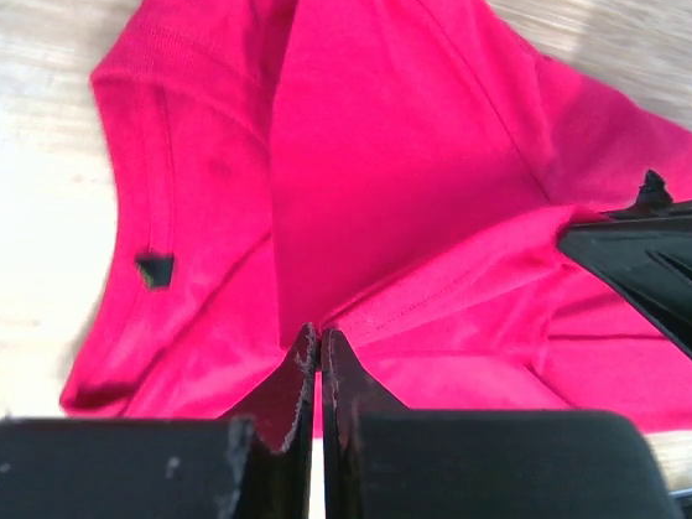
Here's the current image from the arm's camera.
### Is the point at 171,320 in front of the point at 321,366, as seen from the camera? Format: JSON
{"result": false}

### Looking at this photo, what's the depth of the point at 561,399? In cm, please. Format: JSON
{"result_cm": 34}

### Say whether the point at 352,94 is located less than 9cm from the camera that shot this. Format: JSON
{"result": false}

